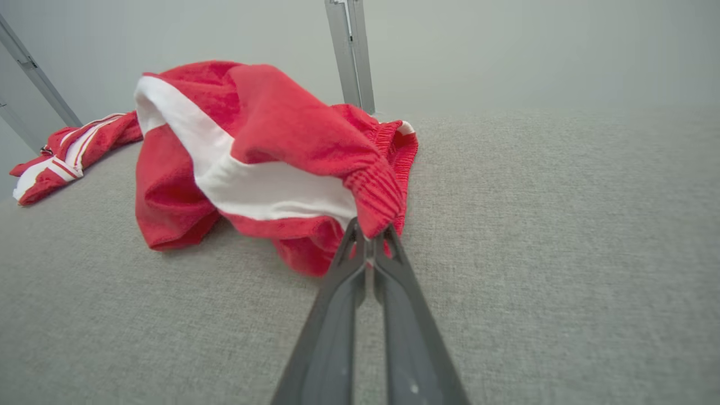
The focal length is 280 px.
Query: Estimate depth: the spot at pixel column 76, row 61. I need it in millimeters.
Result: 766 mm
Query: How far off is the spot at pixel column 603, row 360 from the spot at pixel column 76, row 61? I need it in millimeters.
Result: 1235 mm
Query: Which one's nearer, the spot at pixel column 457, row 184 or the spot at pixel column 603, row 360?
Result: the spot at pixel column 603, row 360
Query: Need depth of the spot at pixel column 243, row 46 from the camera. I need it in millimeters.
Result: 635 mm
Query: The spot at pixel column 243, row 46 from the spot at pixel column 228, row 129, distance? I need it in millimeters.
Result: 623 mm
